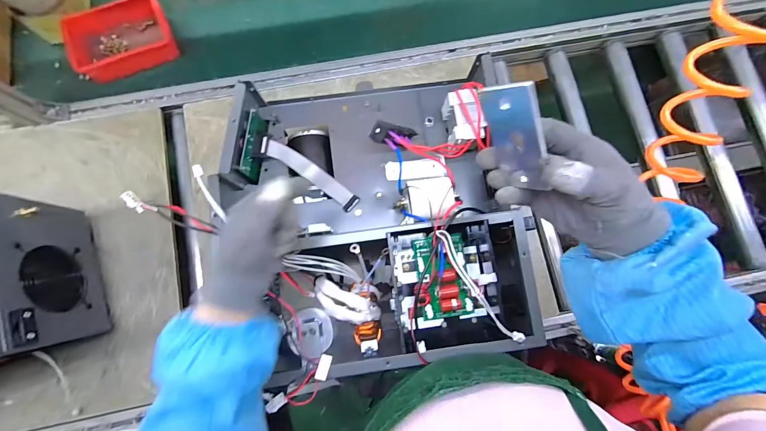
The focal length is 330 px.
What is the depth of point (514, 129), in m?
0.255
